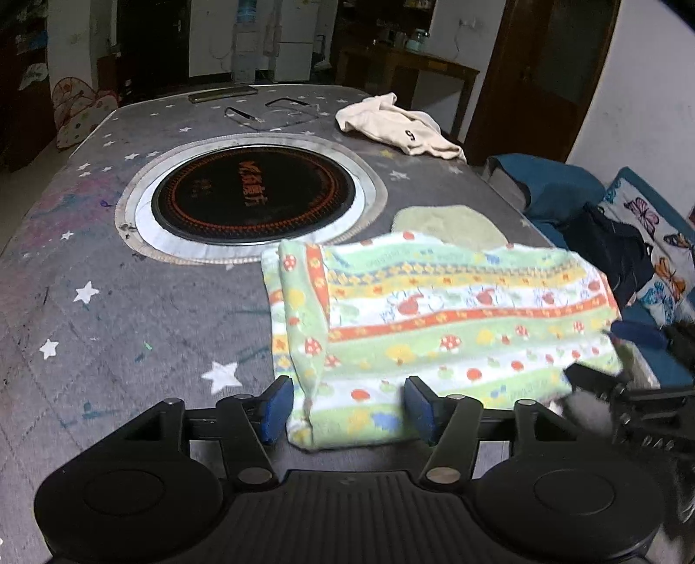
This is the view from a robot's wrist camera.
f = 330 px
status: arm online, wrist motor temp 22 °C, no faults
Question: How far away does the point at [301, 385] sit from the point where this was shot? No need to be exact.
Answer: about 17 cm

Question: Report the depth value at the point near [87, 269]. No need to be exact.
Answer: about 22 cm

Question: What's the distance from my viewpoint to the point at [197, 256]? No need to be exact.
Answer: about 25 cm

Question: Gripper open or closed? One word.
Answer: Open

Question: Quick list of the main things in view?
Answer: patterned cloth, round black cooktop, glasses, cream cloth, star-print table cover, cushions

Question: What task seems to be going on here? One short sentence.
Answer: The robot seems to be folding or handling a patterned cloth on the table.

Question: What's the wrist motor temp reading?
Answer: 22 °C

